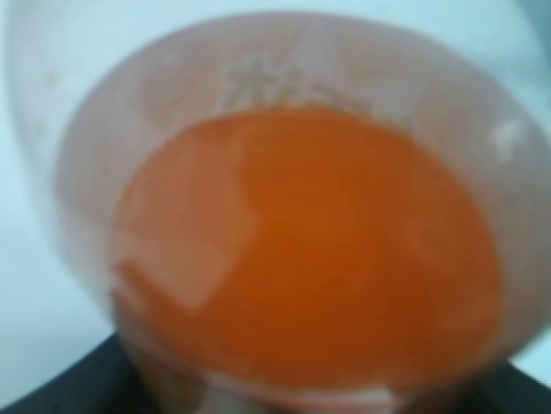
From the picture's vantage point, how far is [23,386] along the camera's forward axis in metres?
0.19

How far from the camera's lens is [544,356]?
0.19 metres

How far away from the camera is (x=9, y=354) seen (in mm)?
197

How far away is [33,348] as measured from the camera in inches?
7.83

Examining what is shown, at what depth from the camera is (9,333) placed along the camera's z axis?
8.04 inches

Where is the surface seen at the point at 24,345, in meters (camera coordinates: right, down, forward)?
(-0.118, 0.071, 0.200)

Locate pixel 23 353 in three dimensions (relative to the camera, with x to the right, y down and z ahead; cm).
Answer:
(-11.7, 7.4, 19.8)

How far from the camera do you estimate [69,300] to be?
215 mm

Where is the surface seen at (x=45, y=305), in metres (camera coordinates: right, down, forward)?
(-0.115, 0.056, 0.213)

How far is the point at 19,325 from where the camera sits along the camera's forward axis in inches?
8.13

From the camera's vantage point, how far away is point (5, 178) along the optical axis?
0.26 m

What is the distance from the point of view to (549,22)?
0.39 metres
